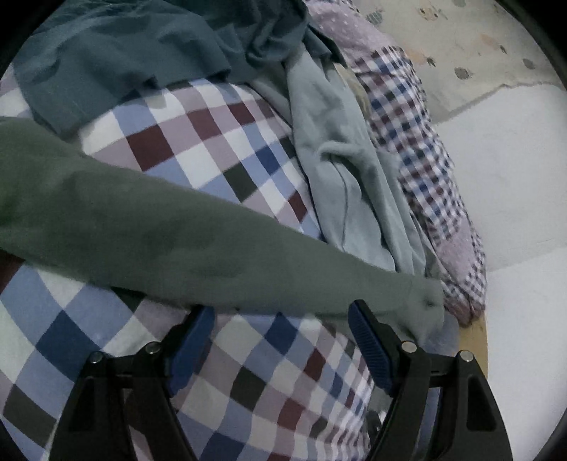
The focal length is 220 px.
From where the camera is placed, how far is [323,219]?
0.208 meters

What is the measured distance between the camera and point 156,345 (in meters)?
0.068

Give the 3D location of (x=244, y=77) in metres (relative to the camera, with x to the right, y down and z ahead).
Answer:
(-0.033, -0.165, 0.164)

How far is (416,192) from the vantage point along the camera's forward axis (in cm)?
55.2

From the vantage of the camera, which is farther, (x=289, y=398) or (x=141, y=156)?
(x=289, y=398)

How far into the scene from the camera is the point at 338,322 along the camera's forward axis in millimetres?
201

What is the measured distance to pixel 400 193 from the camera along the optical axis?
0.333 metres

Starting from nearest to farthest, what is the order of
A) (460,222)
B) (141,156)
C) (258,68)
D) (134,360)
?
(134,360)
(141,156)
(258,68)
(460,222)

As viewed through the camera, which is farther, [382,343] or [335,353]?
[335,353]

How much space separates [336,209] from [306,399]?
0.175 m

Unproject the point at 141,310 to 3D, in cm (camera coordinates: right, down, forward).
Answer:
(-6.0, 2.8, 7.9)

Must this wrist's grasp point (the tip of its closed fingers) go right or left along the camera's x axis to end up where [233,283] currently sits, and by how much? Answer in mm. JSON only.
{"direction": "left", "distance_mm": 23}

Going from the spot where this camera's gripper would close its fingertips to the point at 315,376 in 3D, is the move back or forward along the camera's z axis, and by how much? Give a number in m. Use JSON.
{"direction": "forward", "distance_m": 0.029}

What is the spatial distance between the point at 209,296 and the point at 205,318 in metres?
0.011

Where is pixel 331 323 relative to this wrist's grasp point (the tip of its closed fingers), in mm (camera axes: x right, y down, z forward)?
(49, 38, 62)

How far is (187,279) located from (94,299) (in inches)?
1.77

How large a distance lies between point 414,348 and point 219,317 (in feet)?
0.323

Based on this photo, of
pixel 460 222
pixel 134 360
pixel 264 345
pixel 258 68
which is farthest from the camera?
pixel 460 222

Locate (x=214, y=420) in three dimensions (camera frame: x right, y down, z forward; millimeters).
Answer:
(-34, 94, 85)

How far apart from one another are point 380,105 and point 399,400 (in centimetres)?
61.7

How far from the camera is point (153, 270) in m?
0.081

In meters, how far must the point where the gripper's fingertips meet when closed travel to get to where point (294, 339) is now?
0.043

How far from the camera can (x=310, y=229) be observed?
203mm

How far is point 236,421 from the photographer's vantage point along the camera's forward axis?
0.313ft

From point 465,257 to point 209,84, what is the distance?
0.945 m

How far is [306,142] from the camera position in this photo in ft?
0.663

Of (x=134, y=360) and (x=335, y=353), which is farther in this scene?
(x=335, y=353)
